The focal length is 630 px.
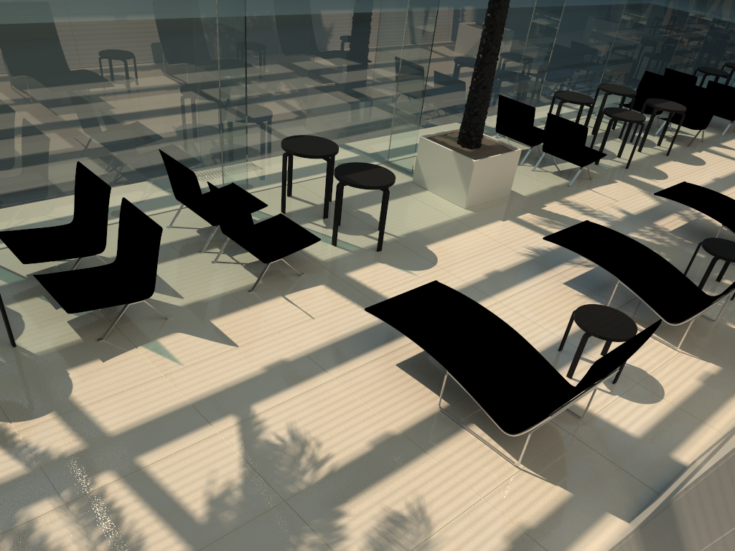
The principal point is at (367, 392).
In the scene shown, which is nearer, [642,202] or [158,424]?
[158,424]

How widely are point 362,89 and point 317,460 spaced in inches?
232

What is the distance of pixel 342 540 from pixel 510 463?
151 centimetres

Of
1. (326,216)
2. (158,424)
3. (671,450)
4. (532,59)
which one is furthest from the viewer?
(532,59)

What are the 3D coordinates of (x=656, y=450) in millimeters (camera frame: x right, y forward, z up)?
(2341, 5070, -478)

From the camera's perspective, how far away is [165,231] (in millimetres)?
6969

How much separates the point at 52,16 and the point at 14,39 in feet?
1.26

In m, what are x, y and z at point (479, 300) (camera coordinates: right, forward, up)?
(1.17, 6.58, 0.96)

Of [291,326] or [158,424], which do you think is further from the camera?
[291,326]

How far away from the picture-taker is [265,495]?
4266mm

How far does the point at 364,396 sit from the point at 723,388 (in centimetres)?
343

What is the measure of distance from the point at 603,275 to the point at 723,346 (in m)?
1.56

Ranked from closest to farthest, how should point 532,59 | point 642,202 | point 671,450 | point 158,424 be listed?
point 158,424
point 671,450
point 642,202
point 532,59

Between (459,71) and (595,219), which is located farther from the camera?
(459,71)

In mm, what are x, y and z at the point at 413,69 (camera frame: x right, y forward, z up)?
(621, 8397, 4332)

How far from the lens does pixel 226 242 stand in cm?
653

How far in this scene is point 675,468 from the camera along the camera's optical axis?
4939 millimetres

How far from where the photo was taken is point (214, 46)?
6.66 meters

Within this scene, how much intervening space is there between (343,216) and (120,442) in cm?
442

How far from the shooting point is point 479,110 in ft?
26.7

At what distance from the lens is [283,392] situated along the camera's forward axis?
5106 mm

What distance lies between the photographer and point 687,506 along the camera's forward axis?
3.15 metres

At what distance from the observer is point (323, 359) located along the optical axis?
5.51m
